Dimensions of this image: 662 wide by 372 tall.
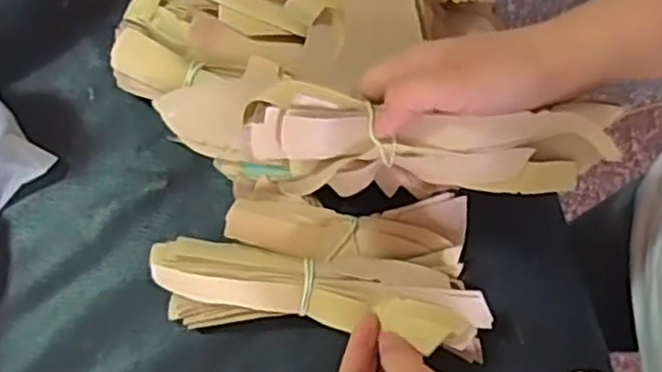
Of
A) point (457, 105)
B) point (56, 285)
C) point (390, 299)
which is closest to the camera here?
point (457, 105)

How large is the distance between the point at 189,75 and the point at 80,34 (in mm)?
117

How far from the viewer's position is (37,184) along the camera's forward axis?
486mm

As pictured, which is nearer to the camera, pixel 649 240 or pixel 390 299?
pixel 390 299

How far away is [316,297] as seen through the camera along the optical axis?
43.5 centimetres

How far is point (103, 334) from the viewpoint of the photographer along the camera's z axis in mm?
465

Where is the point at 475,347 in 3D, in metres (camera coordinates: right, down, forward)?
(0.088, 0.098, 0.448)

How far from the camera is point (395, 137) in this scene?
37.5cm

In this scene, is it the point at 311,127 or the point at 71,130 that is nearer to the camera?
the point at 311,127

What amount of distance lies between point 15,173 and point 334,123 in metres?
0.233

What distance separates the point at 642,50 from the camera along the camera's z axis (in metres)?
0.347

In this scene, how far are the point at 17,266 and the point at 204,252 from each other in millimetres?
129

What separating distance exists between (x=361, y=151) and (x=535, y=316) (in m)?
0.171

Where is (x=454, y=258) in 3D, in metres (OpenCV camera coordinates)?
(0.076, 0.045, 0.454)

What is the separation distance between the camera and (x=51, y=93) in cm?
50.7

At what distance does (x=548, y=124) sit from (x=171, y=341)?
26.3 cm

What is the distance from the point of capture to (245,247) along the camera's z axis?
0.456 meters

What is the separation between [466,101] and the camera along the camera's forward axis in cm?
35.2

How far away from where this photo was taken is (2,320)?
46.8cm

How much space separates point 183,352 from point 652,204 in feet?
1.103

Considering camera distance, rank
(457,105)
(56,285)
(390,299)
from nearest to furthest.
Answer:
1. (457,105)
2. (390,299)
3. (56,285)

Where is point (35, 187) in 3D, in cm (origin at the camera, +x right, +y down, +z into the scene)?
(-19.3, 0.1, 48.5)

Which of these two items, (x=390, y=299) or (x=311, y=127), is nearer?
(x=311, y=127)
